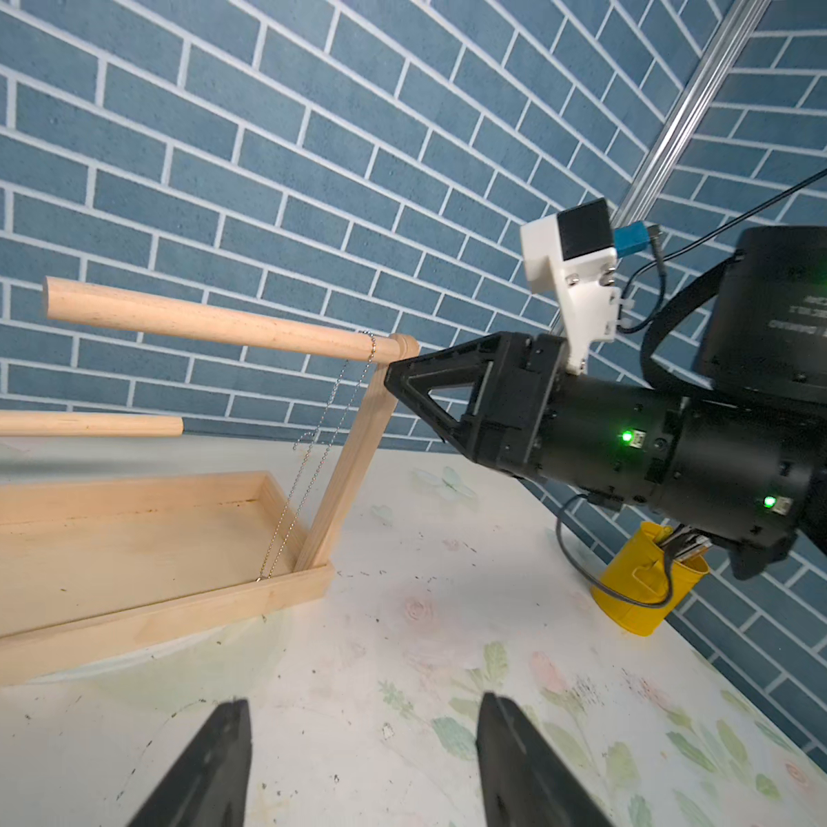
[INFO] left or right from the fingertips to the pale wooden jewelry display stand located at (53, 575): left
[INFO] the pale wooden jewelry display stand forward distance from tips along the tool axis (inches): 9
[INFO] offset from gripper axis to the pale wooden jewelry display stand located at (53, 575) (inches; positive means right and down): -9, 6
